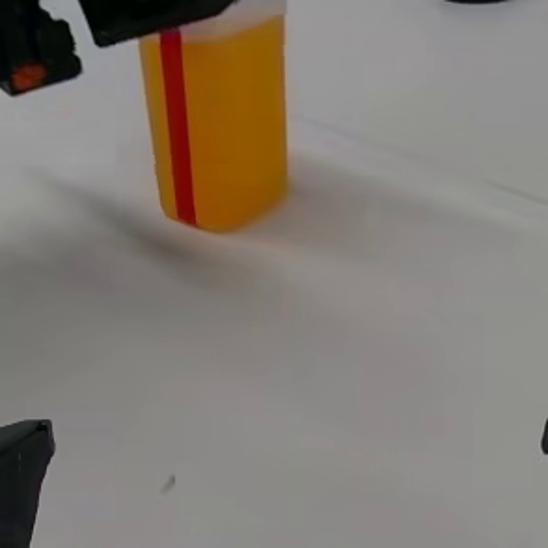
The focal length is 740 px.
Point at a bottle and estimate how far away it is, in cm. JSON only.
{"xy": [211, 73], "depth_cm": 29.4}
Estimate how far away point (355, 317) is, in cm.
27.5
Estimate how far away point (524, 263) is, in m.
0.294
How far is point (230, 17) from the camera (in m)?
0.279
